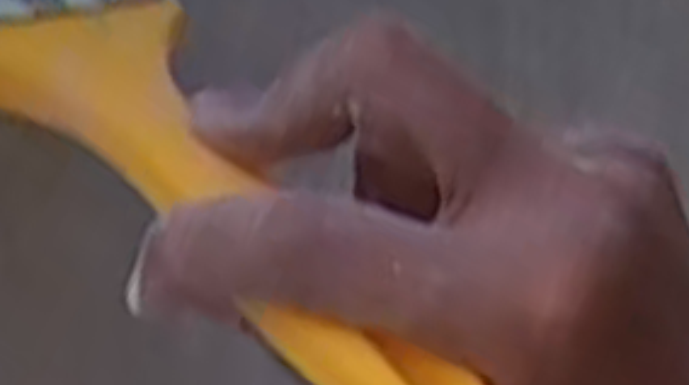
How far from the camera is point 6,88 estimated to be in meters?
0.290

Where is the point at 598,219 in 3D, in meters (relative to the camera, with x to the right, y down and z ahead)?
(0.043, 0.004, 0.253)

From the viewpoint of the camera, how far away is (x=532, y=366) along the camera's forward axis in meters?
0.250

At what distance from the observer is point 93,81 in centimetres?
28.9

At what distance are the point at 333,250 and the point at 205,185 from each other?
40mm

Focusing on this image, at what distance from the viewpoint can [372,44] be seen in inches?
9.76

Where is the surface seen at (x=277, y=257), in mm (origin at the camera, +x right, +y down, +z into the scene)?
(-11, 11, 248)

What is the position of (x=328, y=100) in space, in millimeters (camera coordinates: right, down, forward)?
(-3, -16, 257)

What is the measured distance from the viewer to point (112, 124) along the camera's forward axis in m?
0.287

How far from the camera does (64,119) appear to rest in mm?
290

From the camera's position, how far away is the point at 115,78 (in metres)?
0.291

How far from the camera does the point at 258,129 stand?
0.267 m

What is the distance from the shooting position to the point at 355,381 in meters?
0.249
